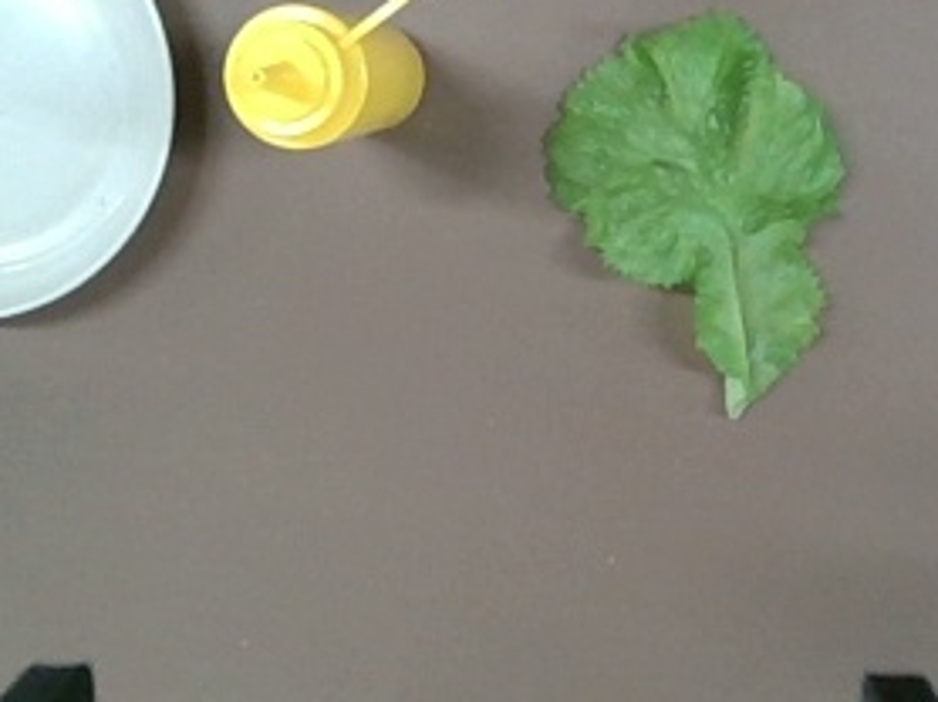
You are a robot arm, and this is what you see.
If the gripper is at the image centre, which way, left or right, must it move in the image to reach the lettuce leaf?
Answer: right
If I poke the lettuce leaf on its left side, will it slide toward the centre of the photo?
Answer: no
